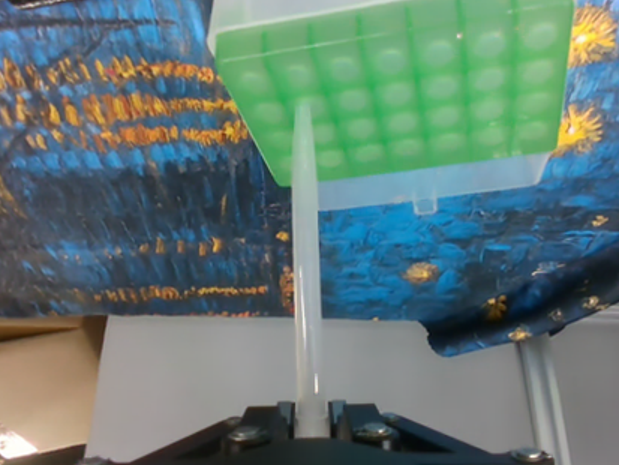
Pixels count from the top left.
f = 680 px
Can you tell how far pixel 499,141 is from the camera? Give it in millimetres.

About 276 mm from the camera.

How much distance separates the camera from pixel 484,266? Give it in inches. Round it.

Pixel 484,266 sits about 27 in away.

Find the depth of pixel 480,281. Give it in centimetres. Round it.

Pixel 480,281 sits about 71 cm away.

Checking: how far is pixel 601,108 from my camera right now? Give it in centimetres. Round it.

It's about 47 cm away.

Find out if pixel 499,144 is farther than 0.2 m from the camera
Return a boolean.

true

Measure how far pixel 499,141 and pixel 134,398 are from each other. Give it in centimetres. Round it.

Looks like 68 cm.

